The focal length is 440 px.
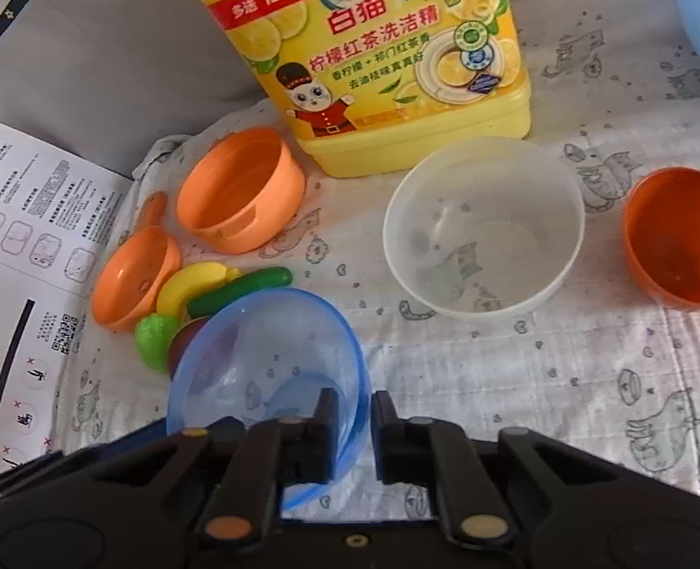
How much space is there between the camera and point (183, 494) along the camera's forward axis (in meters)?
0.07

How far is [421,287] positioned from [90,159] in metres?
0.51

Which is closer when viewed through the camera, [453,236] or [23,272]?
[453,236]

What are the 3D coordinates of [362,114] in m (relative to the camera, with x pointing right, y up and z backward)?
(0.007, 0.095, -0.232)

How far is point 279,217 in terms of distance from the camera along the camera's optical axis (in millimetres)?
275

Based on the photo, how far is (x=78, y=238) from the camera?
450 mm

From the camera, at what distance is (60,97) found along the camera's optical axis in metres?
0.41

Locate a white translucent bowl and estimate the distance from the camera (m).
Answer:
[483,241], 0.219 m

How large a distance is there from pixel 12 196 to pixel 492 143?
1.751 ft

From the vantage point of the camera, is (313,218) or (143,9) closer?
(313,218)

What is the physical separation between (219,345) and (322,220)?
0.12m

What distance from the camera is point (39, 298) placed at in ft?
1.28

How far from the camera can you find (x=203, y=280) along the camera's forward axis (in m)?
0.28

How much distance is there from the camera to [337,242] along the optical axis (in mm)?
260

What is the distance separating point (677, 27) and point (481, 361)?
289 millimetres

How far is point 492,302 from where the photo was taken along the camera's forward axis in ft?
0.66

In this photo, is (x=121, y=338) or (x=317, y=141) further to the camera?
(x=121, y=338)

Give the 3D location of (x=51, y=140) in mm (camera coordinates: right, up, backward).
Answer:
(-409, 199, -474)

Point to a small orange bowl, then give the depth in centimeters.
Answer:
[688,238], 16.1 centimeters
